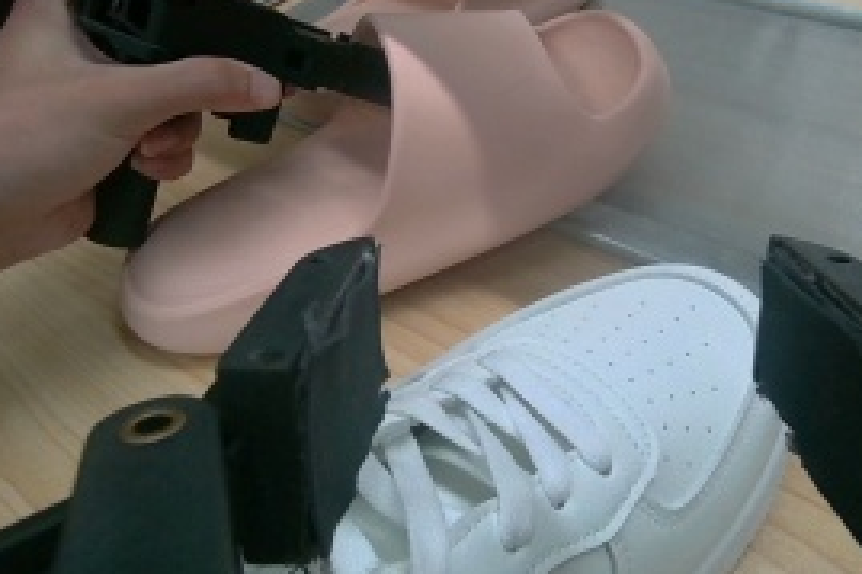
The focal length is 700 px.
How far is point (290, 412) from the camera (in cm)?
7.0
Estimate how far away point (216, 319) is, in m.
0.276
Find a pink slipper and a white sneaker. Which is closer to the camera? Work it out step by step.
Pink slipper: pixel (523, 117), depth: about 27.5 cm
White sneaker: pixel (565, 485), depth: about 15.4 cm
Comparison: 15.4 < 27.5
Closer to the camera: white sneaker
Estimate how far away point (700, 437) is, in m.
0.181
